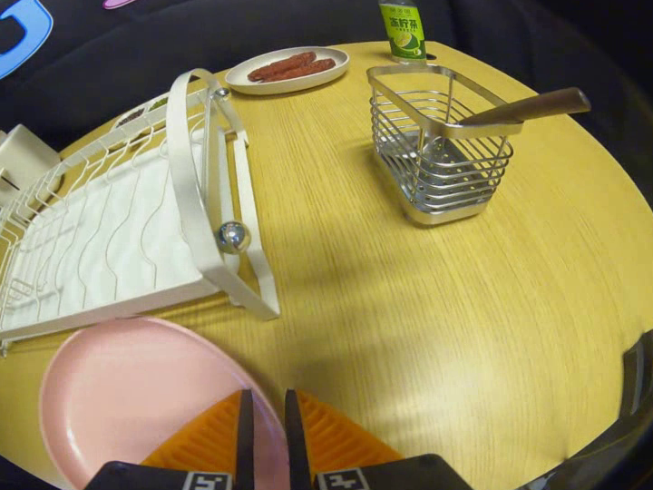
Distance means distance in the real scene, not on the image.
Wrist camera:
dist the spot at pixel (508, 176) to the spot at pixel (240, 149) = 10 inches
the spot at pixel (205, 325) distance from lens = 7 inches
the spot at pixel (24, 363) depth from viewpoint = 7 inches
